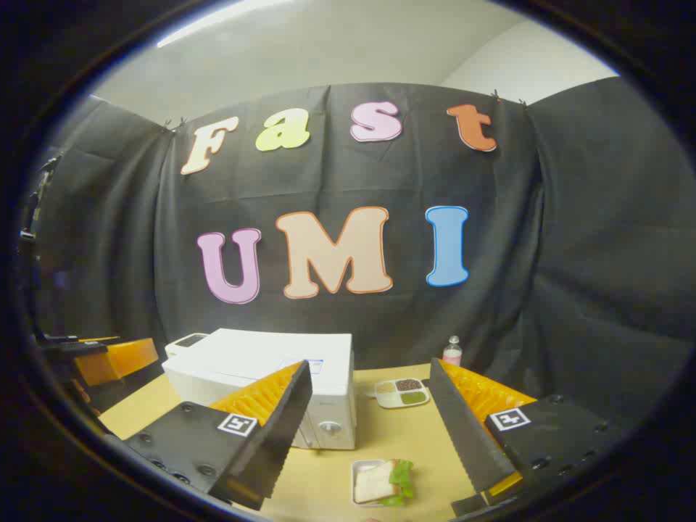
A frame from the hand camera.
Relative to the camera, pixel (388, 366) sits at a depth of 79 cm.
In this photo, of pixel (356, 298) and pixel (435, 425), the more distant one is pixel (356, 298).
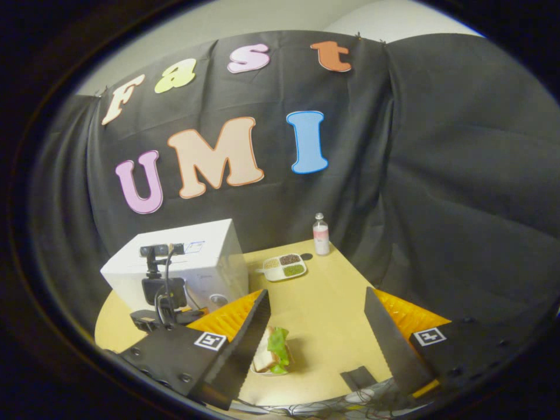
Relative to the camera, pixel (209, 179) sits at a depth of 74 cm.
In this photo, of pixel (193, 281) and the table near (325, 309), the more distant one is the table near (325, 309).
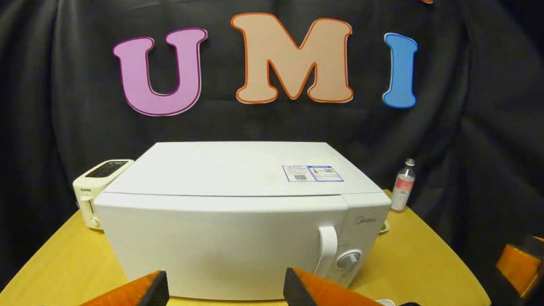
Relative to the camera, the white microwave oven near (231, 228) sits at a depth of 26 cm.
In this photo, of pixel (142, 281) and the round knob near (348, 259), the more distant one is the round knob near (348, 259).
